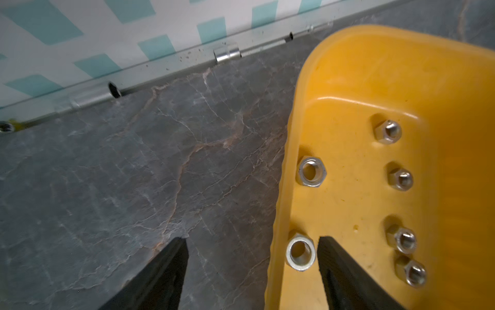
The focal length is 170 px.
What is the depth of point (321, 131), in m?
0.162
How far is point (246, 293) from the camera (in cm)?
13.9
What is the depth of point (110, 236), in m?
0.143
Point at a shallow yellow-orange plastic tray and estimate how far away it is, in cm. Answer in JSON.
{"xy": [377, 73], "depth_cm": 13.8}
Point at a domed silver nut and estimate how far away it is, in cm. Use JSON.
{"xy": [387, 131], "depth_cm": 16.1}
